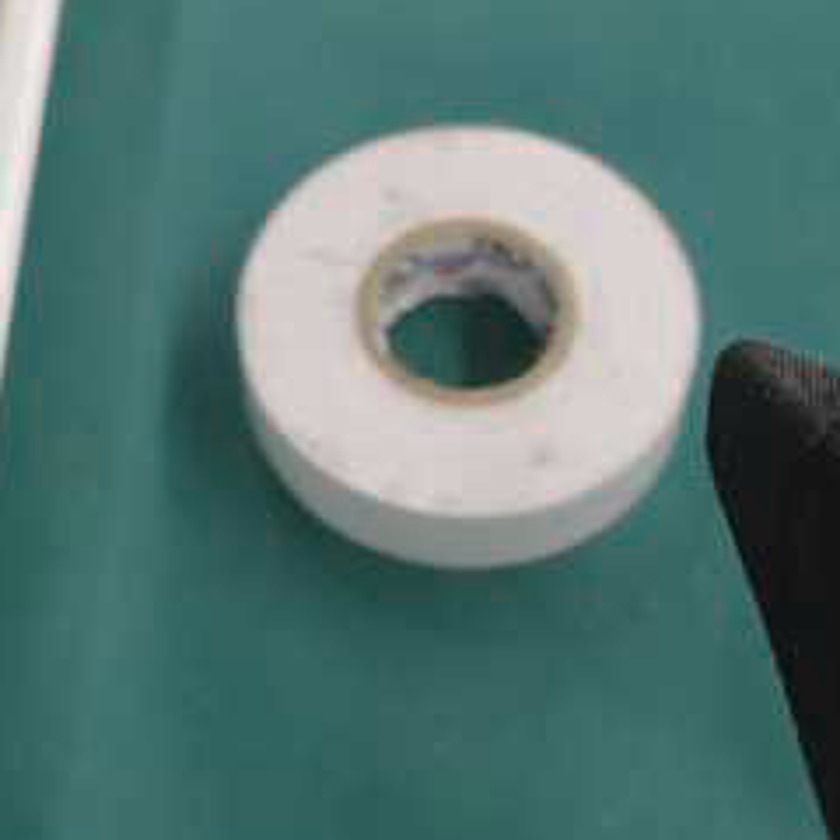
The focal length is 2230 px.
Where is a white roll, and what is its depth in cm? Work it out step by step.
Pixel: (442, 477)
Opposite edges: (239, 346), (698, 346)
Size in pixels = 698 - 239 = 459 px
Real size ≈ 7.5 cm
Depth = focal length · real size / size in pixels = 2230 · 7.5 / 459 = 36.4 cm
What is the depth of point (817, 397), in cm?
14.5
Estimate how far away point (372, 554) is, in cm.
36.8
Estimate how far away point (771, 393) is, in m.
0.149
